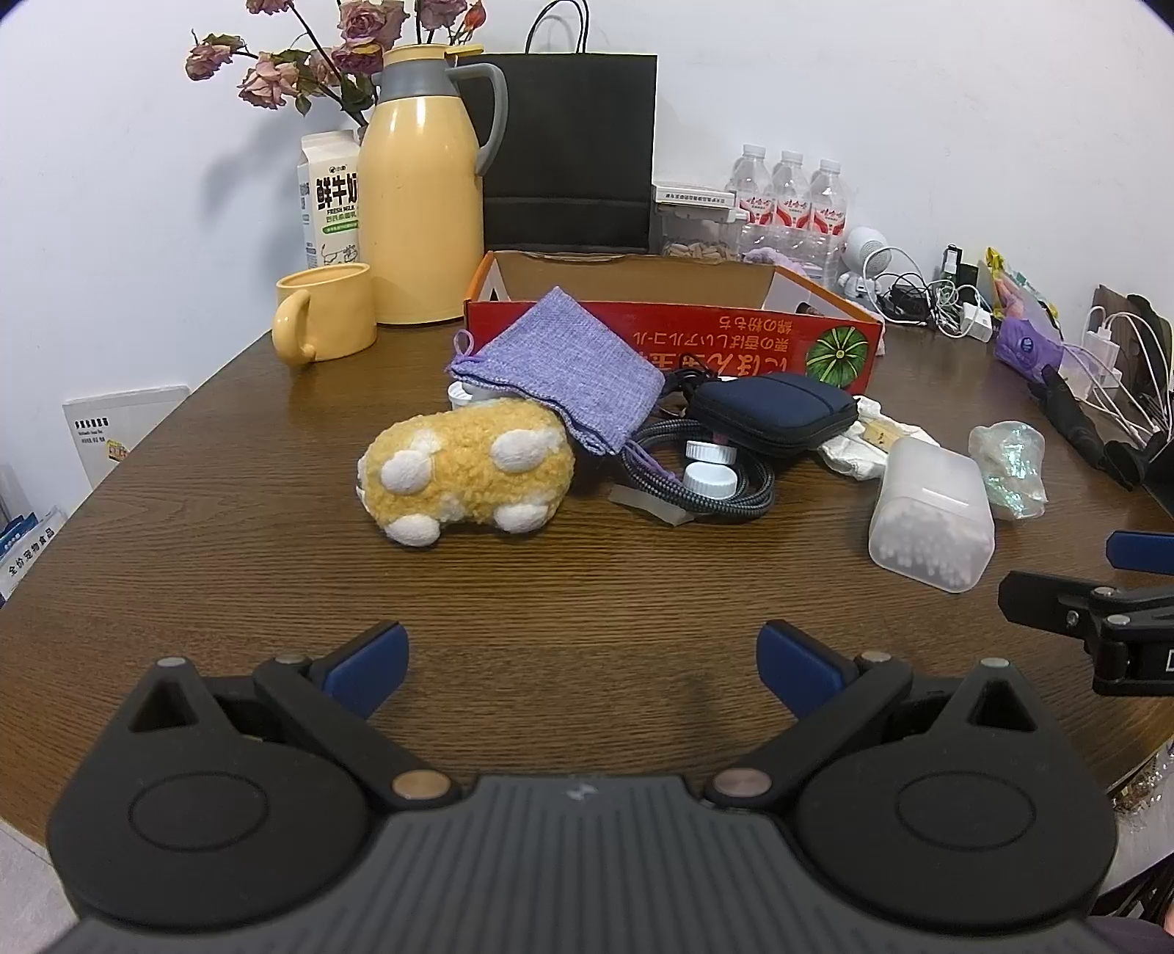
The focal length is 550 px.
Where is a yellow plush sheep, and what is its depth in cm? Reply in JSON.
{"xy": [495, 461], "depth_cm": 23.1}
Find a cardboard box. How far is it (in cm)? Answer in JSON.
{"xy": [731, 316], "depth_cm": 37.1}
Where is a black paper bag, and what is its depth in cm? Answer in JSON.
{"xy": [569, 180], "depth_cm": 60.6}
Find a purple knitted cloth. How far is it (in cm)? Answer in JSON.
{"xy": [556, 356], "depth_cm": 31.4}
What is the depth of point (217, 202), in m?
0.649
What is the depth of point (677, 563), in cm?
24.9
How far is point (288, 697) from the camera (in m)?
0.077
